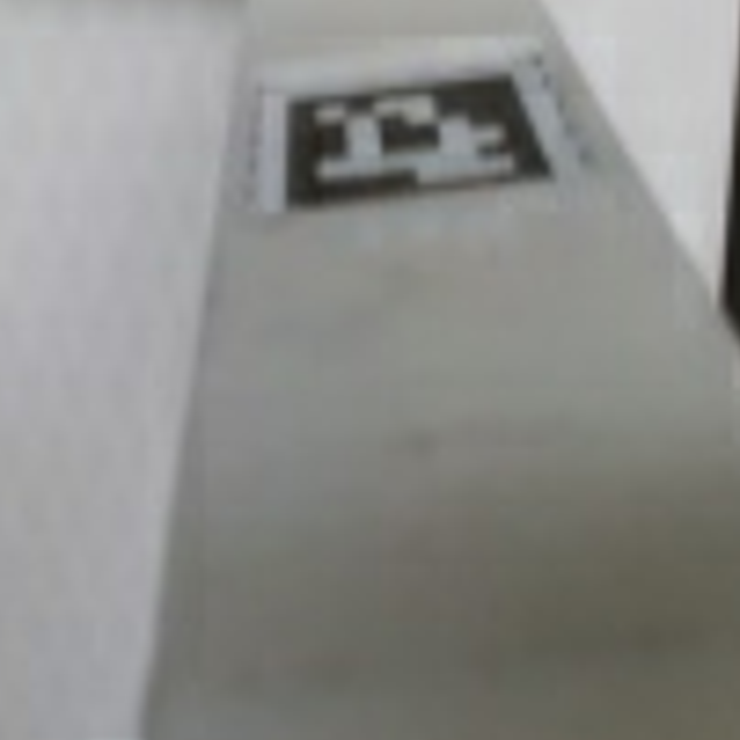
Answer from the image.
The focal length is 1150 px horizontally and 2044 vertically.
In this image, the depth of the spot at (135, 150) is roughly 17.3 cm.
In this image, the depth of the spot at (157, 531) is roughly 18.6 cm.
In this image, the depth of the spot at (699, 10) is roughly 14.7 cm.
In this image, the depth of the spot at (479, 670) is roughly 5.8 cm.
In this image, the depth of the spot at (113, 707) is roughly 19.1 cm.
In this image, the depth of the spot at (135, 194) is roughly 17.5 cm.
